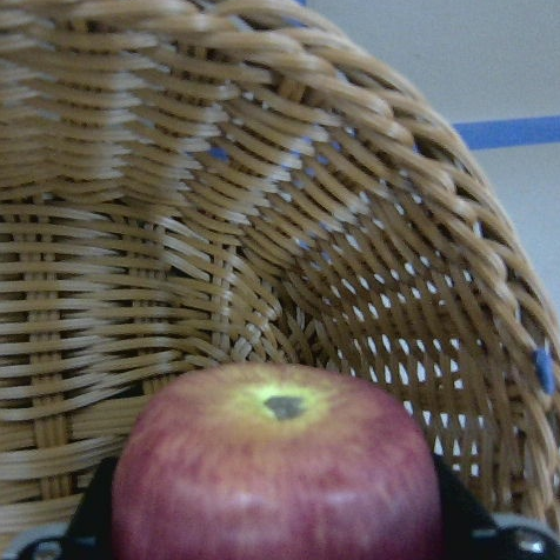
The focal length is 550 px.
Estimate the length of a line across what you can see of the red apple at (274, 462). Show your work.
Real span: about 7.4 cm
Edges: (118, 462), (432, 462)
Span in the image = 432 - 118 = 314 px
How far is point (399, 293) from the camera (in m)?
0.16
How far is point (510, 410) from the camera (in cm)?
14.3
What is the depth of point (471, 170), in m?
0.13
